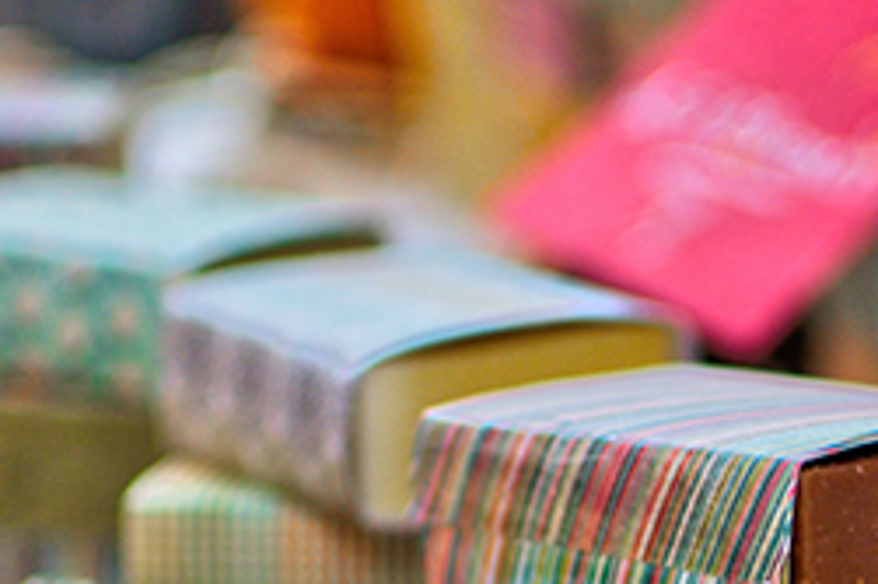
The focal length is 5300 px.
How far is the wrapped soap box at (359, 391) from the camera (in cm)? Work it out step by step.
Opposite edges: (160, 352), (687, 352)
True size ≈ 8.7 cm
Size in pixels = 687 - 160 = 527 px
Distance = focal length * true size / size in pixels = 5300 * 8.7 / 527 = 87.5 cm
